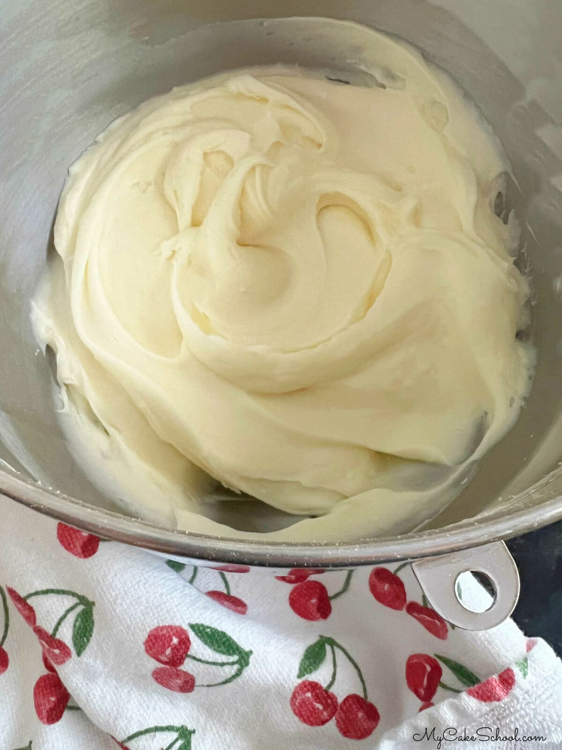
1. the frosting swirl at pixel (291,298) broader than 100 mm
yes
2. How wide should I open the fingers to get around the metal handle tab at pixel (448,580)? A rough figure will do.
about 31 mm
3. What distance separates the frosting swirl at pixel (291,298) from the camera? A rough figure will do.
about 362 mm
4. how far away is the metal handle tab at pixel (448,580) from the camera in this shot
A rough figure will do.
about 264 mm
